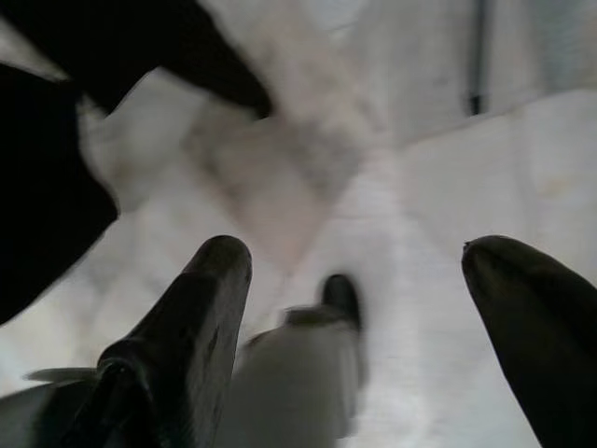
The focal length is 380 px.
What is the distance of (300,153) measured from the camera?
63.8 cm

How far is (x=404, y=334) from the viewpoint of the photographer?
596 millimetres

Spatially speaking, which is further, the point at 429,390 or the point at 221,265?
the point at 429,390

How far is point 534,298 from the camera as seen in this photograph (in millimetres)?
70

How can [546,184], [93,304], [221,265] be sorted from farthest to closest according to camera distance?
[93,304]
[546,184]
[221,265]

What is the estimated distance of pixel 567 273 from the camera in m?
0.07

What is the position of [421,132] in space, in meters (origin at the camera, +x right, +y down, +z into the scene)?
(0.193, -0.138, 0.595)

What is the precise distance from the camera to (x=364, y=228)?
0.61 m

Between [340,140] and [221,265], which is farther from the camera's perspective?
[340,140]

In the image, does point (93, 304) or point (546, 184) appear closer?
point (546, 184)

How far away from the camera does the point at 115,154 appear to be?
0.82 m

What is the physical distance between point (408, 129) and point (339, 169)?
0.413ft

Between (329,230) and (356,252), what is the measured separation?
5.7 centimetres

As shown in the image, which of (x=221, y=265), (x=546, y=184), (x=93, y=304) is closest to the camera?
(x=221, y=265)

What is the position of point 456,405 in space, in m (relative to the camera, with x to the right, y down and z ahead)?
(0.245, 0.290, 0.582)

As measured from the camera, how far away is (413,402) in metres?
0.59

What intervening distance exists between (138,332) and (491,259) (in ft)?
0.24

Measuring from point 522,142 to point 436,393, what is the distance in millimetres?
409

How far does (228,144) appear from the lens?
71.0 cm

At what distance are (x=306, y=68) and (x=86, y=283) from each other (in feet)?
1.91

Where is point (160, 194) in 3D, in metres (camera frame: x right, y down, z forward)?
(-0.286, -0.051, 0.776)

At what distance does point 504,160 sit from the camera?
0.57 meters

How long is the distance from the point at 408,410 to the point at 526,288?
61.1 centimetres
